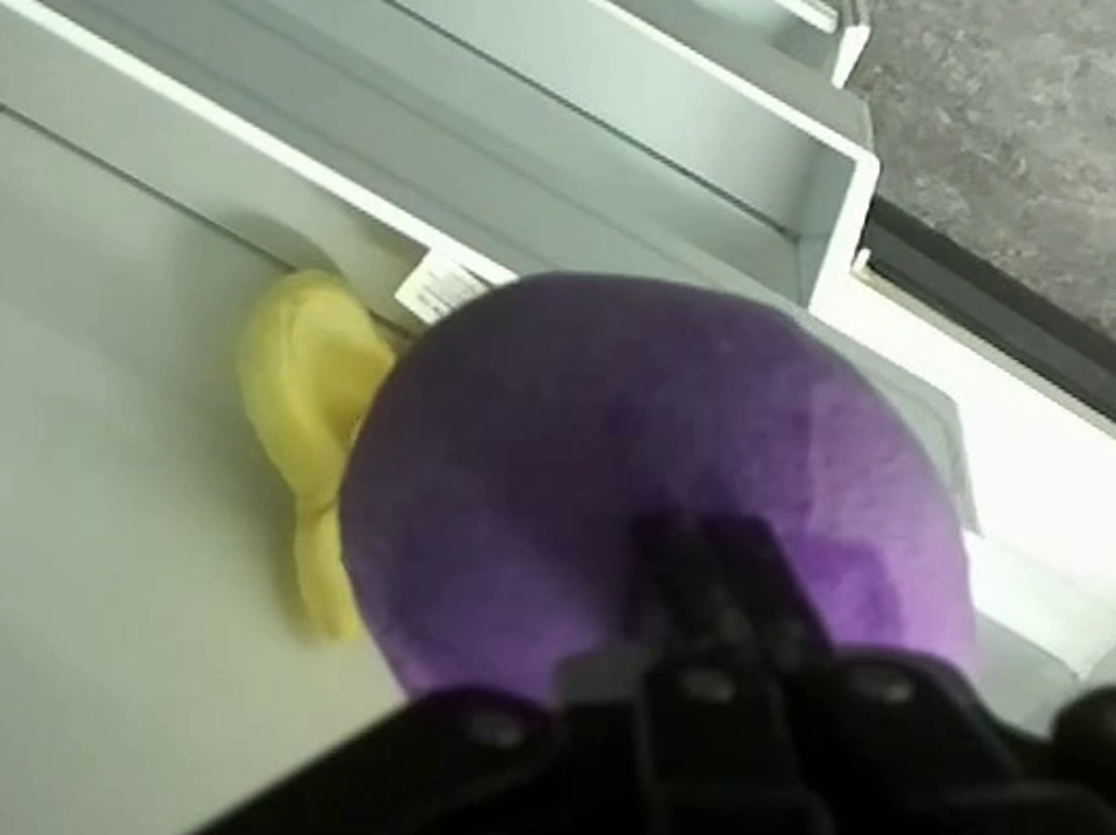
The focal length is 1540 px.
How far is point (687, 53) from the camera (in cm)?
71.7
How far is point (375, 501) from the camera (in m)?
0.184
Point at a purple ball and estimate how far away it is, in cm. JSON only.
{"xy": [606, 398], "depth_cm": 17.4}
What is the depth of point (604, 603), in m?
0.166
